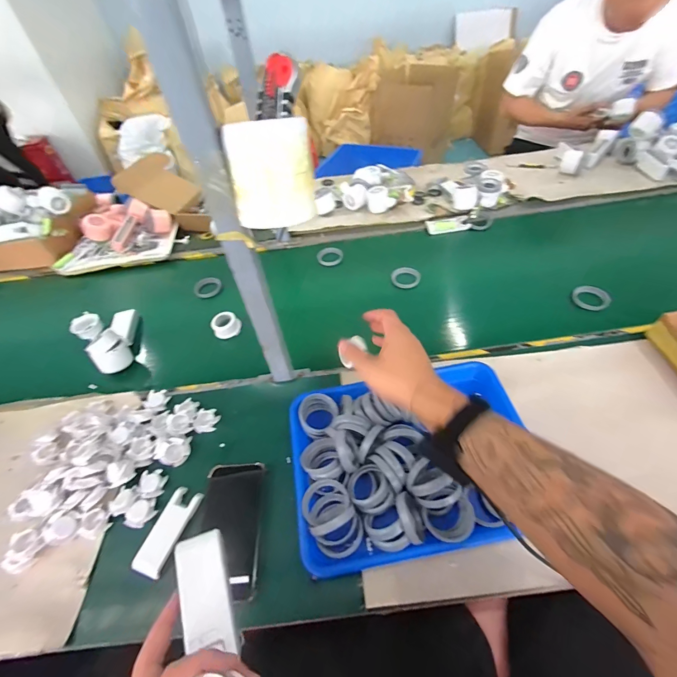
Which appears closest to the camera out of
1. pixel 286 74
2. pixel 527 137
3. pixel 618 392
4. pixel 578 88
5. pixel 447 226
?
pixel 286 74

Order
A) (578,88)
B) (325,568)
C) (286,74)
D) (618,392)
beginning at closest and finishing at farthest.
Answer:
(286,74) → (325,568) → (618,392) → (578,88)

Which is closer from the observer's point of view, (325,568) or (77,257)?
(325,568)

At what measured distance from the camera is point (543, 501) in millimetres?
275

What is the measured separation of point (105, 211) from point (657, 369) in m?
1.439

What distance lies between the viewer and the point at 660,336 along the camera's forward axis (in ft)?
1.913

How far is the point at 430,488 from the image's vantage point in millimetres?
424

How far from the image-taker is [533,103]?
1.505 metres

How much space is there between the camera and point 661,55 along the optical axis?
1340 mm

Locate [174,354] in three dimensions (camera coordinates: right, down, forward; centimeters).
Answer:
(-45.7, 4.3, 94.8)

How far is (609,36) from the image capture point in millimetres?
1243

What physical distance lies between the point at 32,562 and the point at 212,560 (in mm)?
344

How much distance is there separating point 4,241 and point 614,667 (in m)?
1.472

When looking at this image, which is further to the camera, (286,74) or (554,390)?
(554,390)

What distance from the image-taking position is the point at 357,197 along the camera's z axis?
963 millimetres

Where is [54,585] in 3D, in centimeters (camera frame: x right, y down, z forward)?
(-37.0, 32.2, 44.4)

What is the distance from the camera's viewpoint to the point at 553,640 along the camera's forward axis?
1.404ft

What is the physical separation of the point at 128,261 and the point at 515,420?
38.46 inches

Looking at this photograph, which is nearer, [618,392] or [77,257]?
[618,392]

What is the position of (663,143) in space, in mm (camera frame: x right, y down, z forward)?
(978, -587, 1024)

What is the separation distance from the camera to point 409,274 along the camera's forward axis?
777 mm

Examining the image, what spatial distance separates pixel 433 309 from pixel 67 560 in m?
0.789

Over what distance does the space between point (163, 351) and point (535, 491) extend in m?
0.937
